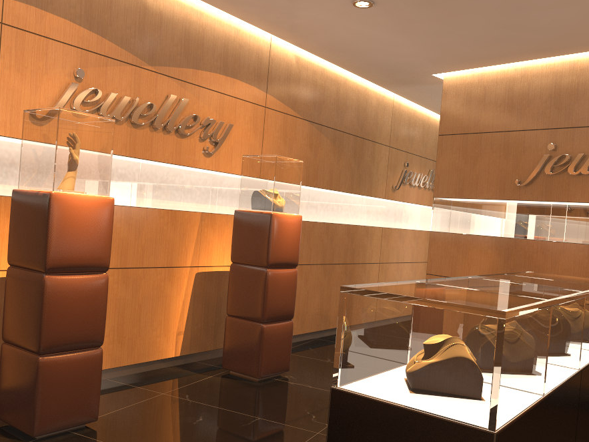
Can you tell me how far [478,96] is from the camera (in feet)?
22.1

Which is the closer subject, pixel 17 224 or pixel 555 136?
pixel 17 224

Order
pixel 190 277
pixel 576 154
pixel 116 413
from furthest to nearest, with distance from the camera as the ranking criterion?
pixel 576 154 → pixel 190 277 → pixel 116 413

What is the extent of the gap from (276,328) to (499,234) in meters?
2.79

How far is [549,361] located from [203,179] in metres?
3.87

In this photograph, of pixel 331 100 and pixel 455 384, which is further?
pixel 331 100

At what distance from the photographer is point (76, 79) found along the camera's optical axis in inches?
175

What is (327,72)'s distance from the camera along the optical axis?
708 cm

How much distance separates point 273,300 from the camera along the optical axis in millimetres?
5204

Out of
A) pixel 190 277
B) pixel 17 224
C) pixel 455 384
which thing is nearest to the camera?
pixel 455 384

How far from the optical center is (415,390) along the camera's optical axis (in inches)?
77.4

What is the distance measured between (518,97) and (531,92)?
0.14 m

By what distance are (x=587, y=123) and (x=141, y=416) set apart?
16.1 ft

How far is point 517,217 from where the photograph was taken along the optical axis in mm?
6318

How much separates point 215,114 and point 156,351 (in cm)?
226

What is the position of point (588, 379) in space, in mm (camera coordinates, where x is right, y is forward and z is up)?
(1479, 2965, -797)

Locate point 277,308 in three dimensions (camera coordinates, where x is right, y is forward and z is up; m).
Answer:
(-0.15, 5.27, -0.78)

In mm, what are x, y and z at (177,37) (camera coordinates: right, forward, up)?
(-1025, 5195, 1598)

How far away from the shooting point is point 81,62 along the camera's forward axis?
447 centimetres

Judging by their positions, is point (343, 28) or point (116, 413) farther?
point (343, 28)

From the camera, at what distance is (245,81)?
19.5 feet

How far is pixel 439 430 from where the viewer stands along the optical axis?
1.90 metres

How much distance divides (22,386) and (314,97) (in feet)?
14.9
